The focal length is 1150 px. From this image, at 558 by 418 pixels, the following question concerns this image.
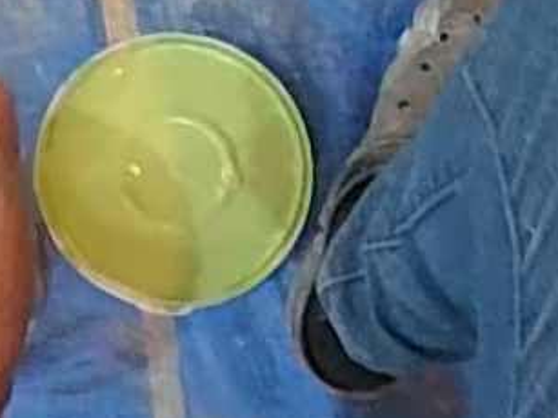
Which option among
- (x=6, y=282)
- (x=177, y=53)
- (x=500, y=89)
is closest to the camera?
(x=500, y=89)

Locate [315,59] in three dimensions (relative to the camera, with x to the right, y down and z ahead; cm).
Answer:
(2.3, -9.5, 73.1)

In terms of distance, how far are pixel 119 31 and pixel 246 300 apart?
0.632ft

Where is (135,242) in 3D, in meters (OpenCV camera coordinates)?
(-0.093, 0.022, 0.745)

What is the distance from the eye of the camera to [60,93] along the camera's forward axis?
733 mm

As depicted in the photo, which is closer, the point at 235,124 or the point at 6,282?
the point at 6,282

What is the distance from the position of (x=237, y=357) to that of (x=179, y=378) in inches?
1.64

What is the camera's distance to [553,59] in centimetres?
30.5

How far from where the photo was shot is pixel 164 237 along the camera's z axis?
744 mm

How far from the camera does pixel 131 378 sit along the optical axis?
0.75 metres

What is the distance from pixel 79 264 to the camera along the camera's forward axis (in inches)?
29.20

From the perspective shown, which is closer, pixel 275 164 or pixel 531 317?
pixel 531 317

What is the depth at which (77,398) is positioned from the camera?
75.1 centimetres

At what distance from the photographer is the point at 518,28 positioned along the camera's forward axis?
0.32 metres

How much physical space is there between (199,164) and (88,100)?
0.08 meters

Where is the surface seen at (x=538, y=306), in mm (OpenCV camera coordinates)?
(76, 28, 335)

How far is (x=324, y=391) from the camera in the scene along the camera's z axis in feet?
2.42

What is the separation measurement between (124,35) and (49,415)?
0.25m

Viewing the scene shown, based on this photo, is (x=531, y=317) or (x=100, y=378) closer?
(x=531, y=317)

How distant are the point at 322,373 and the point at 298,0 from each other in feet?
0.77

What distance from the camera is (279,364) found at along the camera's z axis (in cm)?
75.5

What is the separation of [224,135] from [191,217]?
0.187 ft

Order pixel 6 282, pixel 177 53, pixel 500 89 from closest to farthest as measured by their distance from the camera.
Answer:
pixel 500 89 → pixel 6 282 → pixel 177 53
